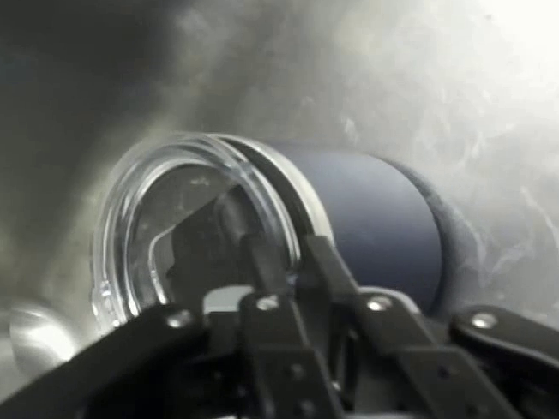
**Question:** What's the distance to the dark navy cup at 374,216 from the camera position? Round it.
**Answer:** Maybe 22 cm.

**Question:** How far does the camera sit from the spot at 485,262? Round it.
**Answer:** It's 24 cm away.

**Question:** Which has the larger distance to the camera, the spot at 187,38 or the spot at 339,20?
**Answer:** The spot at 187,38 is further.

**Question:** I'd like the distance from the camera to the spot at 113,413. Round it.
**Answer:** Its depth is about 10 cm.

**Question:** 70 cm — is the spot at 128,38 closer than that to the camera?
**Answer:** yes

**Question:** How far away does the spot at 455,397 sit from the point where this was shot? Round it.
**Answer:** 10 cm.

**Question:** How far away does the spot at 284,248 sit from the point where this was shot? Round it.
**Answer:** 17 cm, roughly.

